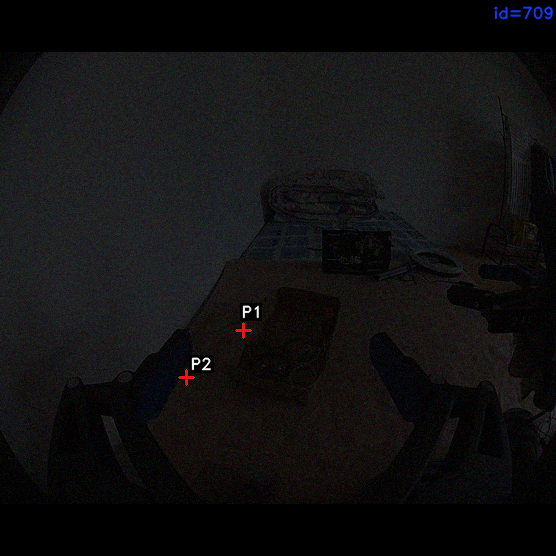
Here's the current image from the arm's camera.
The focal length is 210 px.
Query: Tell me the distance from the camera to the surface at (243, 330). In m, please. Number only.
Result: 0.422
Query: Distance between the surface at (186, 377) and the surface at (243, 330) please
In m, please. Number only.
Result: 0.160
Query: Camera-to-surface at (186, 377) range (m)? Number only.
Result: 0.370
